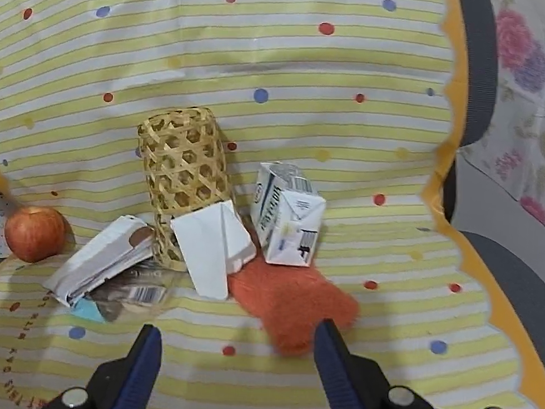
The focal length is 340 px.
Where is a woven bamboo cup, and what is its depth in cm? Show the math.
Pixel: (184, 176)
Edges: (149, 194), (229, 182)
Apparent size = sqrt((229 - 149)^2 + (194 - 182)^2) = 81 px
Physical size ≈ 7.0 cm
Depth = focal length * physical size / apparent size = 340 * 7.0 / 81 = 29.4 cm
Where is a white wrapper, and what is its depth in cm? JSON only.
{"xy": [104, 262], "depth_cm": 30.4}
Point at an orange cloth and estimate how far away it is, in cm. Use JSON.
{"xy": [293, 307], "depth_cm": 25.2}
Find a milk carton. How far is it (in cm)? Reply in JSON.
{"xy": [287, 221], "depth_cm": 27.7}
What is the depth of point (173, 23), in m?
0.274
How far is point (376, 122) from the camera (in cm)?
31.6
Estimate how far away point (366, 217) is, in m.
0.373
